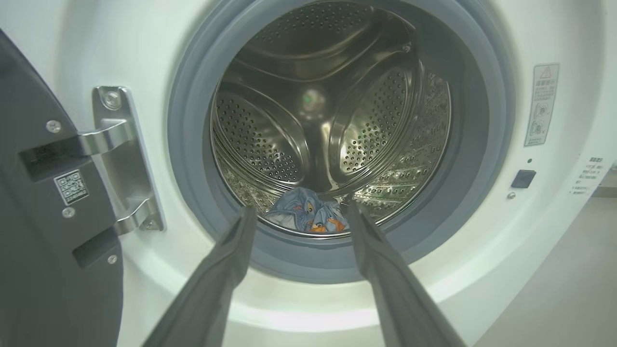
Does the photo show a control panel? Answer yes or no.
no
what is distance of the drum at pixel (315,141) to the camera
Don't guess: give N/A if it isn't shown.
21.9 inches
